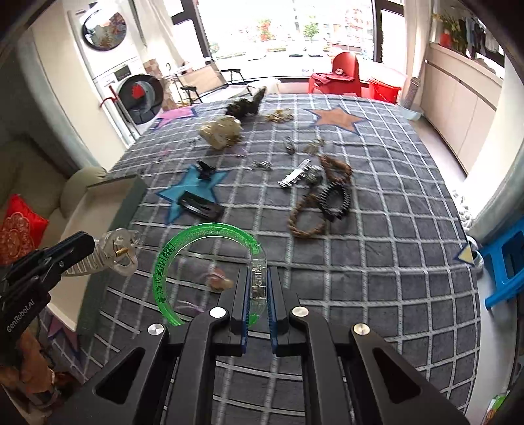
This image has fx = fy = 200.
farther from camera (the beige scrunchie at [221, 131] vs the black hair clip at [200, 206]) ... beige scrunchie
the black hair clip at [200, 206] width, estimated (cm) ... 3.0
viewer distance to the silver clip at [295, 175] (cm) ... 28.3
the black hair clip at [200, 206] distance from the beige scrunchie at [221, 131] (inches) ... 6.4
